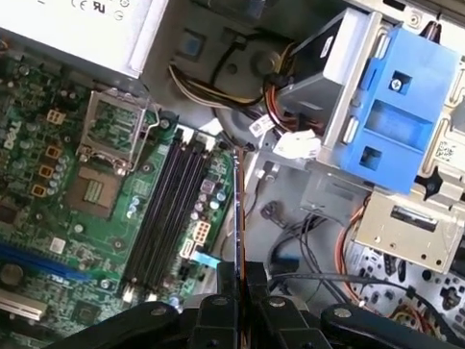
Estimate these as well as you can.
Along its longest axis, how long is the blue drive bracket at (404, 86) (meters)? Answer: 0.081
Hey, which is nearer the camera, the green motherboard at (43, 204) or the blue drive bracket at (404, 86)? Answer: blue drive bracket
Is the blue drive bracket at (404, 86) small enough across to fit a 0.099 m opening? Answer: yes
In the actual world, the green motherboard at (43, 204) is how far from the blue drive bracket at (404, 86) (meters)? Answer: 0.302
